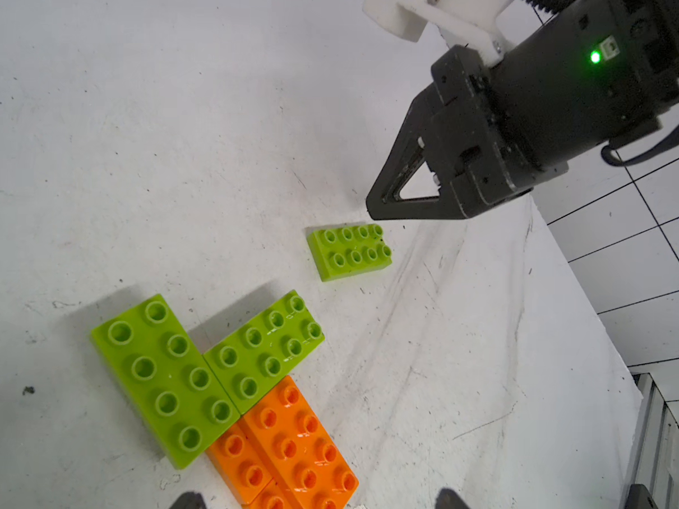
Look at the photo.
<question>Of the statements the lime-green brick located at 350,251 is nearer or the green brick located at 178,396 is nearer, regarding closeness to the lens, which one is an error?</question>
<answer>The lime-green brick is nearer</answer>
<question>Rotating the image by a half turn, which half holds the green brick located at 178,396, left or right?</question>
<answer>Right</answer>
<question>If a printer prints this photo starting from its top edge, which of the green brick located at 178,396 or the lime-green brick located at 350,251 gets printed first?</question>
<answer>The lime-green brick</answer>
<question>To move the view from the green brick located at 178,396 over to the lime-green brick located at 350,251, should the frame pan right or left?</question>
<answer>Right</answer>
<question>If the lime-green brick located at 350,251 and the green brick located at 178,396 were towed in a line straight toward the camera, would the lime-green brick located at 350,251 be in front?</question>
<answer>No</answer>
